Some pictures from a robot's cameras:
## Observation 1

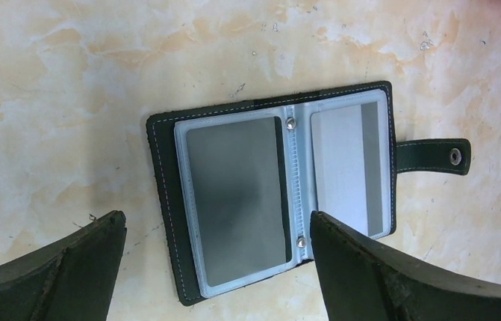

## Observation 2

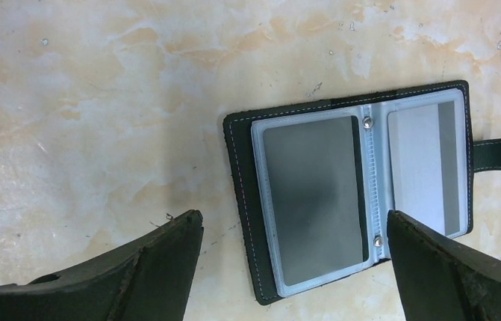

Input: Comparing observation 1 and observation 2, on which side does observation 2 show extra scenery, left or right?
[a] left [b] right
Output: [a]
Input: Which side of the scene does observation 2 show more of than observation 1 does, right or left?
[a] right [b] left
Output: [b]
